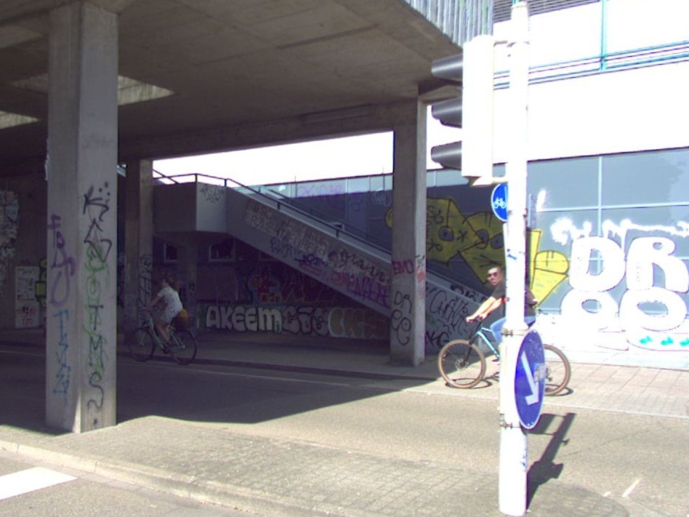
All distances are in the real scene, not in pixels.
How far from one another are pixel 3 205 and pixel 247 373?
41.1ft

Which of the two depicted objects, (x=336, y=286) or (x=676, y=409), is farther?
(x=336, y=286)

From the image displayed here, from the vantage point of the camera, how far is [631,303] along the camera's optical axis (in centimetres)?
1555

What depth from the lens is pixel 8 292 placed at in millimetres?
21591

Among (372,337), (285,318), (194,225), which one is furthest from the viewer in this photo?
(285,318)

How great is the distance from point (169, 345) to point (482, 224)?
7515 millimetres

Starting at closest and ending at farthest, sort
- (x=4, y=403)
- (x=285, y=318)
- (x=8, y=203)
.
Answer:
(x=4, y=403) → (x=285, y=318) → (x=8, y=203)

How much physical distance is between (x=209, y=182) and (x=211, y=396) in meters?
11.5

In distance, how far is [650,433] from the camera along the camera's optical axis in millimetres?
8463

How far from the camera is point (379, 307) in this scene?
1601cm

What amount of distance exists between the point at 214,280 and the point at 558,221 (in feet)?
30.5

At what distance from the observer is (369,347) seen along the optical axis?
17.0 meters

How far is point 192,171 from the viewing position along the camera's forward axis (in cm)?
2084

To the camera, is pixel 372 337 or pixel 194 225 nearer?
pixel 194 225

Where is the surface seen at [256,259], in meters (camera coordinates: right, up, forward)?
(-2.44, -0.03, 19.72)

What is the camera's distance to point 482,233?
17.0m

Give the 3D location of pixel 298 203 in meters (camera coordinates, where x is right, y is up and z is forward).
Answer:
(-1.27, 1.41, 19.25)

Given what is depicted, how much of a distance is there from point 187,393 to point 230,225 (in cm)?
816

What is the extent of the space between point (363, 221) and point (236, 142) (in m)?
4.11

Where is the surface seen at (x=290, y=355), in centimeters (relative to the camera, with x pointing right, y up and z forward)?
(-119, -204, 1554)

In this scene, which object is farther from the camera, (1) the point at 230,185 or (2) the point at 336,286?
(1) the point at 230,185

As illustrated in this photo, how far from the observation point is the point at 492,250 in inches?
665

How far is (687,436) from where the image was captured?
8.26 metres
